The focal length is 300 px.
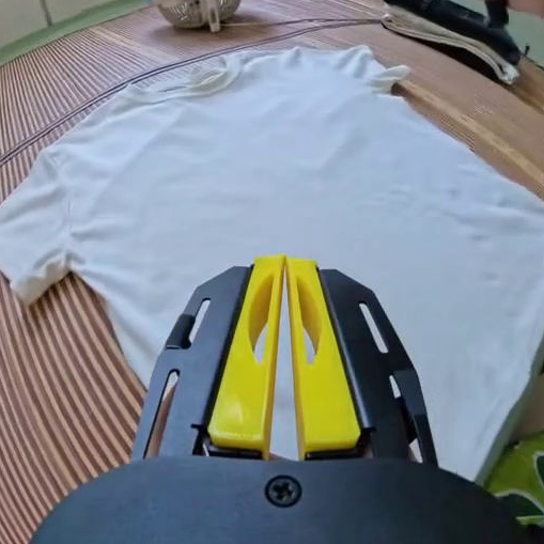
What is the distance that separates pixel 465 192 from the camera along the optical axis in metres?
0.367

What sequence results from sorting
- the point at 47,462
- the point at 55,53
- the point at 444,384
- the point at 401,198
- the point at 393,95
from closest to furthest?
1. the point at 47,462
2. the point at 444,384
3. the point at 401,198
4. the point at 393,95
5. the point at 55,53

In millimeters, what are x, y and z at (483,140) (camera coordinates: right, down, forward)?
(382, -233, 433)

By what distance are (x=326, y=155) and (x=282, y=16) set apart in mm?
701

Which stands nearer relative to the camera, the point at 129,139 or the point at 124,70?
the point at 129,139

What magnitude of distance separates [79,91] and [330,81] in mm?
508

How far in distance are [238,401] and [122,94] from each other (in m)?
0.529

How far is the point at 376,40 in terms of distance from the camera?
639mm

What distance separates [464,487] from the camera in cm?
4.5

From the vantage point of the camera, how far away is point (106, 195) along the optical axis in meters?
0.320

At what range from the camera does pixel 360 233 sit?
1.063 ft

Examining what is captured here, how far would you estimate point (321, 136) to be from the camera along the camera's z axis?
0.398m

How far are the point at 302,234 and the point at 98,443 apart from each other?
0.279m

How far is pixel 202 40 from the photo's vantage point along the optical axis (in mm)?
616

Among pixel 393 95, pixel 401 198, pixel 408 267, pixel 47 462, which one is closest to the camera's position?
pixel 47 462

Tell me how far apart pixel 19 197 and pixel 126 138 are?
0.177m

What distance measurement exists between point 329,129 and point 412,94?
0.798 feet

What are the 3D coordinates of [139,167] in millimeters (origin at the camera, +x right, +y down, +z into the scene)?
(-167, -131, 344)

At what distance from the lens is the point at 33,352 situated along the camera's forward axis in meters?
0.238

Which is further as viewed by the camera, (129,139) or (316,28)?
(316,28)

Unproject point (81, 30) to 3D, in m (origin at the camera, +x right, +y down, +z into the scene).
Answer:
(-0.688, -0.859, 0.735)

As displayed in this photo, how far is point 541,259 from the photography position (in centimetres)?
32.4

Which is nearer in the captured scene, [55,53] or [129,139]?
[129,139]
